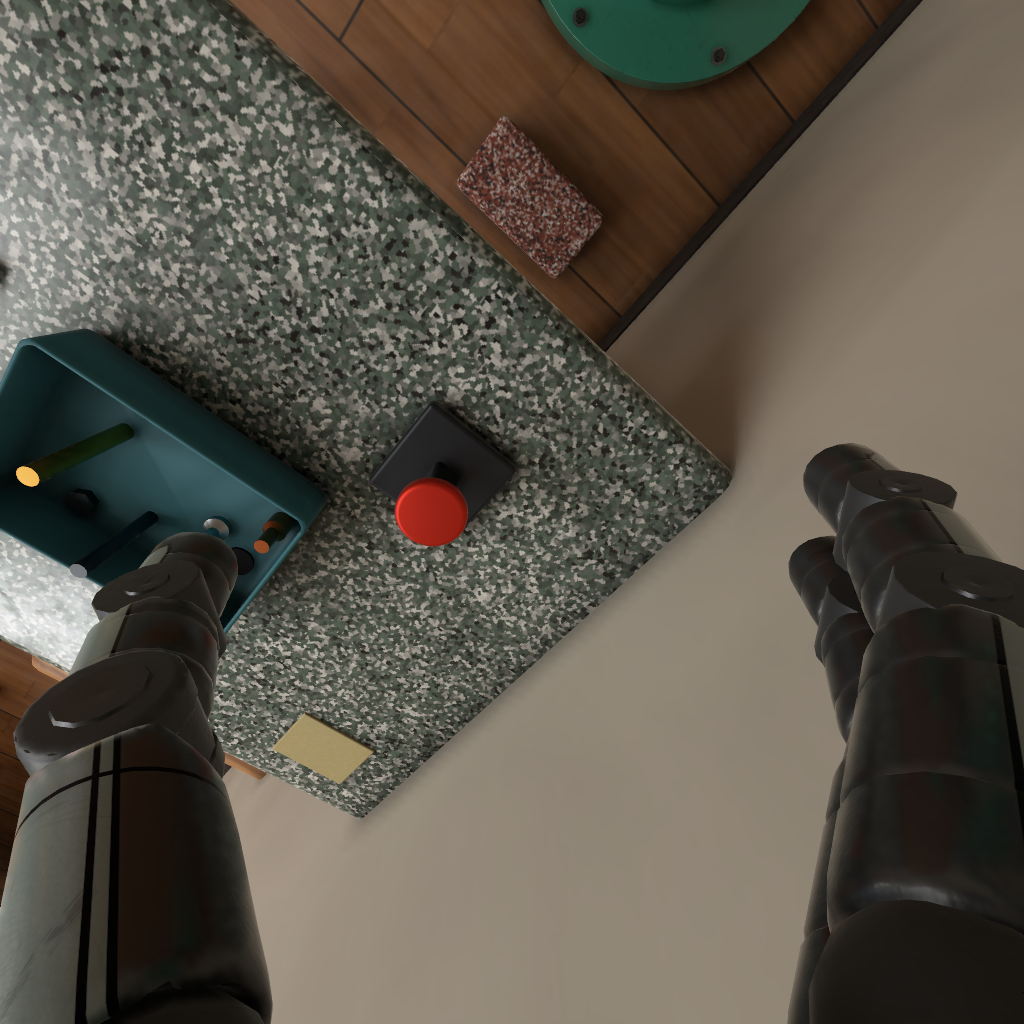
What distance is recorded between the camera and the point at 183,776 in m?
0.065

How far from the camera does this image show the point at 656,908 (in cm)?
29.2

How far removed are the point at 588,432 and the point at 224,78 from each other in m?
0.343

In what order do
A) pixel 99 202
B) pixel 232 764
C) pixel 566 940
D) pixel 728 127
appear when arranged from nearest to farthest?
pixel 566 940 < pixel 99 202 < pixel 728 127 < pixel 232 764

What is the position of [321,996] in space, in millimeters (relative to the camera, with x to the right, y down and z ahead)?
(-174, 442, 494)

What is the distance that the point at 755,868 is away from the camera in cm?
26.4

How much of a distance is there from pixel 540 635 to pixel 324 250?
383 mm

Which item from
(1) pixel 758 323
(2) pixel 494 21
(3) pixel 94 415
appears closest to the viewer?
(3) pixel 94 415

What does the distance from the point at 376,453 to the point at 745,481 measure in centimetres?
31.4

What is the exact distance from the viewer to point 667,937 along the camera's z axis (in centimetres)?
27.7

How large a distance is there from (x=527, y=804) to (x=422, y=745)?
211 mm

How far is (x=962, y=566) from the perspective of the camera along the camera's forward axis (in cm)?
7.1

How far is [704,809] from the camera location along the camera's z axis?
30.5 cm

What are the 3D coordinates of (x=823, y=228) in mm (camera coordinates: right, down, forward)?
(370, -337, 642)

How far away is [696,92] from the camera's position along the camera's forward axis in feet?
3.233

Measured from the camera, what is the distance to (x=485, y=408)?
44.1 centimetres

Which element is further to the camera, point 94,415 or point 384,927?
point 384,927

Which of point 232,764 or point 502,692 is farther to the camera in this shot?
point 232,764

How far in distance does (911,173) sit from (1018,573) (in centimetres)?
69.6

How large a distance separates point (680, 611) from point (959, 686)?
1.272 feet

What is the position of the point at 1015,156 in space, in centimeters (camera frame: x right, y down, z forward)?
(40.9, -28.9, 44.0)

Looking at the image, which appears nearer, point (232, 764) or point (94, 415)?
point (94, 415)

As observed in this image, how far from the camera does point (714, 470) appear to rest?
1.543 feet
